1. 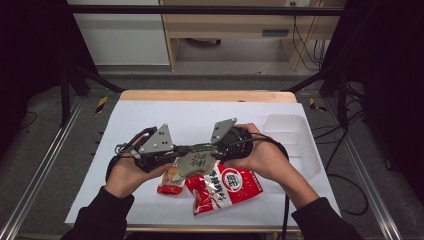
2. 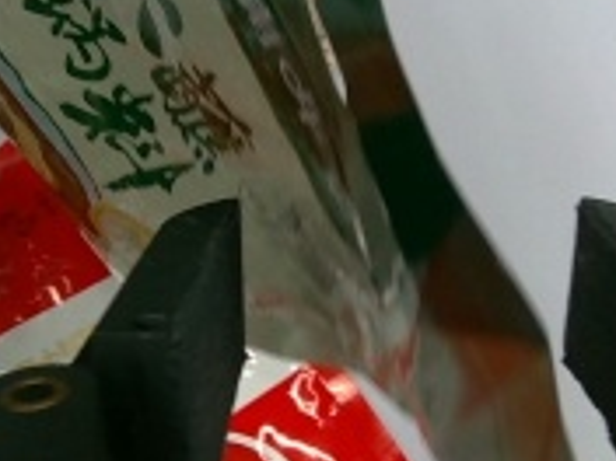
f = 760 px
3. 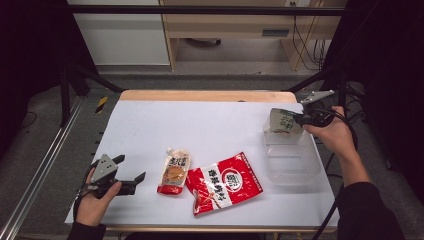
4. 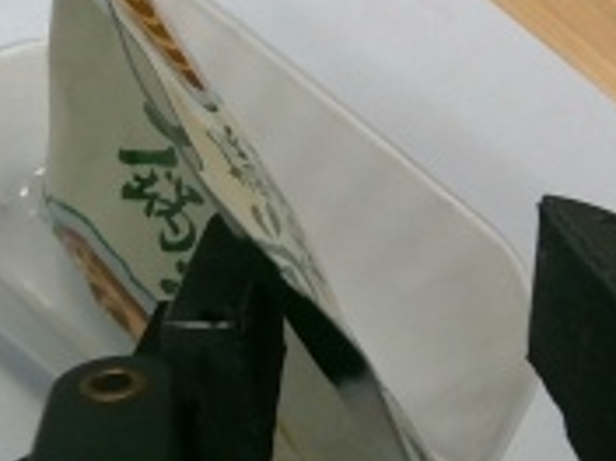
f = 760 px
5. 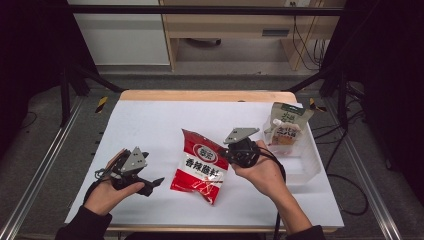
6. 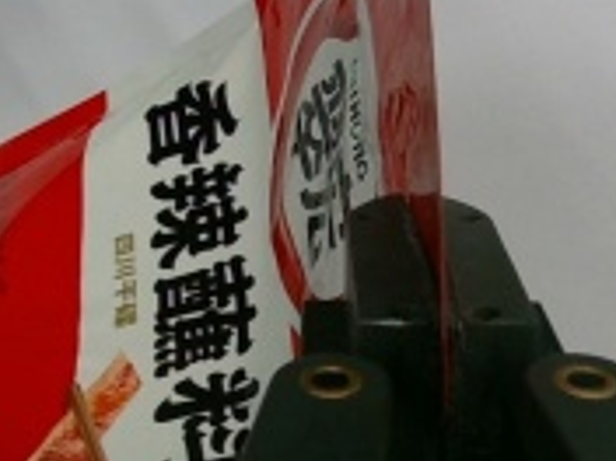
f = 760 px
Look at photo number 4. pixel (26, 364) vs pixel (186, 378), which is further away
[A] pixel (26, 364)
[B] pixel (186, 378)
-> A
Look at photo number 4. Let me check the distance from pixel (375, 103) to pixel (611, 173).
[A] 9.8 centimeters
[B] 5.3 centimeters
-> A
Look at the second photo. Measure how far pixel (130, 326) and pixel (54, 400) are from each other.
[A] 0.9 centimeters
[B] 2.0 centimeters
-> A
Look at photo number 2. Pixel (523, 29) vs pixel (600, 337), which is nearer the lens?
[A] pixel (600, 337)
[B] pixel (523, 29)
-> A
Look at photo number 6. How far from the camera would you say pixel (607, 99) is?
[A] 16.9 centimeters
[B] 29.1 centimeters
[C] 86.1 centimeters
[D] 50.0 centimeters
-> B
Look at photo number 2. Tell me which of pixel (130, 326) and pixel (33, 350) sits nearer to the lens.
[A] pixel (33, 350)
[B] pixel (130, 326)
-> B
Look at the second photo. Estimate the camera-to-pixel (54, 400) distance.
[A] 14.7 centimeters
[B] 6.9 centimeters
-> B
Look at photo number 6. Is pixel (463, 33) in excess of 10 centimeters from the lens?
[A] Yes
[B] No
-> A
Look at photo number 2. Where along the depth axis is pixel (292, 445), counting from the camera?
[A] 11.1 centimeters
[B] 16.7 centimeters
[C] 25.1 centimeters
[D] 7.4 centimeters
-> C
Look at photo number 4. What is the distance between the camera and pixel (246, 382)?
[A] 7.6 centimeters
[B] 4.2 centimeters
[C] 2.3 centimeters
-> A
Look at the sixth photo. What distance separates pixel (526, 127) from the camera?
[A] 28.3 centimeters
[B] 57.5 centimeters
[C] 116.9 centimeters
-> A
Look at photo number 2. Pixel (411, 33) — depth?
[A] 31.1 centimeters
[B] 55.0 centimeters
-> A
